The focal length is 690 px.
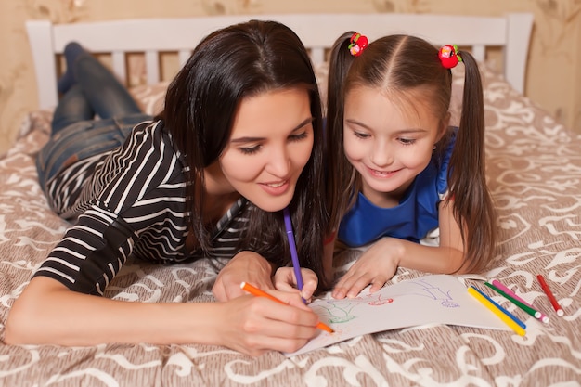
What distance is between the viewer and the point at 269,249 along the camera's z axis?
129cm

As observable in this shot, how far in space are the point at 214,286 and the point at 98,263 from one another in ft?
0.66

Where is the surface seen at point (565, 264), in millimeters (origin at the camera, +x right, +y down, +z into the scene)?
(488, 127, 1224)

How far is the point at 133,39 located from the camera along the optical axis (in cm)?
229

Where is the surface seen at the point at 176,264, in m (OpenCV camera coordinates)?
(-0.22, 0.14, 1.36)

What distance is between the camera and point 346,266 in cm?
135

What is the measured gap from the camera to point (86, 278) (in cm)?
105

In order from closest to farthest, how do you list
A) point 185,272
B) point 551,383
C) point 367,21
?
point 551,383, point 185,272, point 367,21

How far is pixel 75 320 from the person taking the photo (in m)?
0.97

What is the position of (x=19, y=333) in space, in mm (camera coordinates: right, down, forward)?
(-386, 200, 983)

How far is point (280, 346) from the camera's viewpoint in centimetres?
93

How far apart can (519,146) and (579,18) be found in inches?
30.1

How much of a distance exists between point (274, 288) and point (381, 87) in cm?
39

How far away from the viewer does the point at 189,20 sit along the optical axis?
2279mm

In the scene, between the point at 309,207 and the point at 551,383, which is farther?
the point at 309,207

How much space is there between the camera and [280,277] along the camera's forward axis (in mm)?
1160

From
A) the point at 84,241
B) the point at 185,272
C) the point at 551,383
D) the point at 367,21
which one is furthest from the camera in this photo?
the point at 367,21

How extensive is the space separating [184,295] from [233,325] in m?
0.25

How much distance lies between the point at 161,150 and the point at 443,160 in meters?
0.55

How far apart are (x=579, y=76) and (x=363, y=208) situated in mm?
1554

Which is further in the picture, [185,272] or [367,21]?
[367,21]

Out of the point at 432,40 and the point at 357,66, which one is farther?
the point at 432,40

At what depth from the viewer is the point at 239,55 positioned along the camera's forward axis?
1.01m
